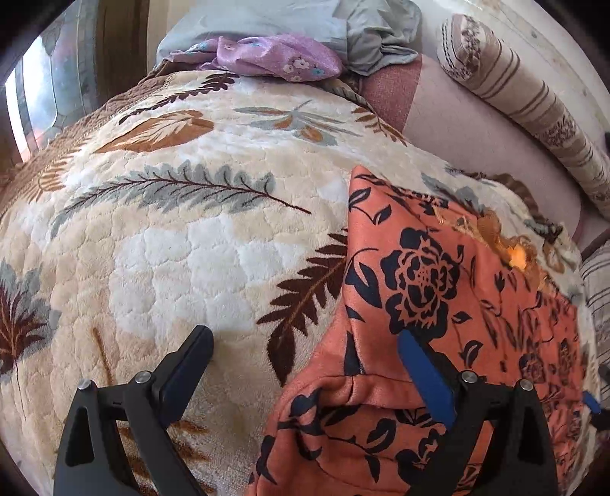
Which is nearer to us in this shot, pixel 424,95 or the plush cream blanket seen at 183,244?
The plush cream blanket seen at 183,244

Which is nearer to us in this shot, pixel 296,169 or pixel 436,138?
Pixel 296,169

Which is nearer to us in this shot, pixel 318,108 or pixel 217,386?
Pixel 217,386

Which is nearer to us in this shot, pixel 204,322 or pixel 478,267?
Pixel 204,322

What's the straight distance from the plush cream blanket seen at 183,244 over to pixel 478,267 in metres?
Around 0.238 metres

